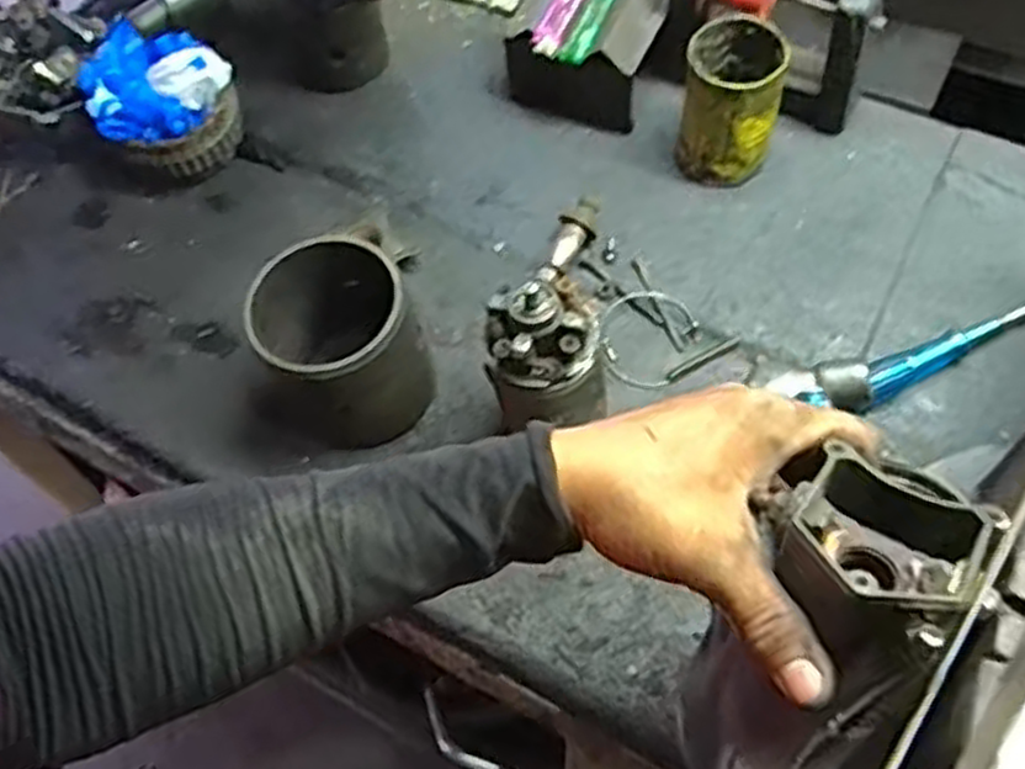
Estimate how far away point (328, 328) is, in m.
0.591
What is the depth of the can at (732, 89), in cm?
73.0
